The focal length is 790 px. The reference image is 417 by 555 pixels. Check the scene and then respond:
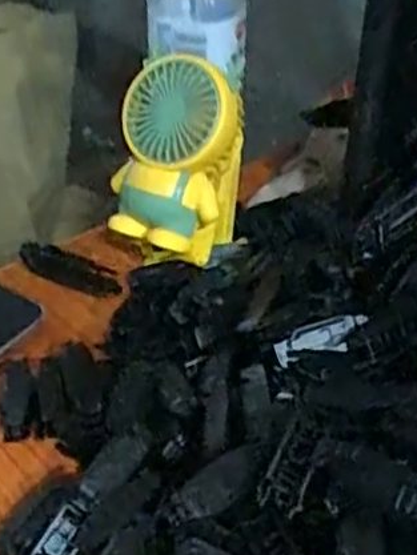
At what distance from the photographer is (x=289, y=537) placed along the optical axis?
0.314m

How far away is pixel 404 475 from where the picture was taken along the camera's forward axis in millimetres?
314

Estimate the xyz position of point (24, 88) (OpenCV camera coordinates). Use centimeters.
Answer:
(-19.1, -19.6, 81.1)

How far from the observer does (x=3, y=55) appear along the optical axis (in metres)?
0.759

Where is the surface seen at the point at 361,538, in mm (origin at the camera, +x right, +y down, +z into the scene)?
(59, 101, 309)

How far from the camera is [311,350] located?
1.206 feet

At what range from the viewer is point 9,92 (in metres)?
0.805

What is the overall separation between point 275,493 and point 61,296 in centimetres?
23.7

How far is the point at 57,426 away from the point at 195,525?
0.122m

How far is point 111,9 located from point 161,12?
0.376 meters

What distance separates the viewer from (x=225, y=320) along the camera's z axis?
42.9cm

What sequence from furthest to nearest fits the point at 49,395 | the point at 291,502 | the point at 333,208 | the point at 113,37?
the point at 113,37, the point at 333,208, the point at 49,395, the point at 291,502

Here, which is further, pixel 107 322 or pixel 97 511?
pixel 107 322

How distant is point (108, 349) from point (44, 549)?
0.440ft

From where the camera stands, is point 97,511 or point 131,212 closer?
point 97,511

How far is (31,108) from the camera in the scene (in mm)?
841

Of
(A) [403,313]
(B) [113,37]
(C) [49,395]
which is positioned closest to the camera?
(A) [403,313]

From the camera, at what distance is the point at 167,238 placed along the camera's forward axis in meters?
0.460

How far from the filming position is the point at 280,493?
31.9 centimetres

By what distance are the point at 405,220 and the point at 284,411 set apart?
154 mm

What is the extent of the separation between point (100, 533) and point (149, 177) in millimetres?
202

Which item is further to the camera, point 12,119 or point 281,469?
point 12,119

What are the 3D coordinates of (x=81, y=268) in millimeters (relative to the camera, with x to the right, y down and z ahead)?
(-84, -6, 519)
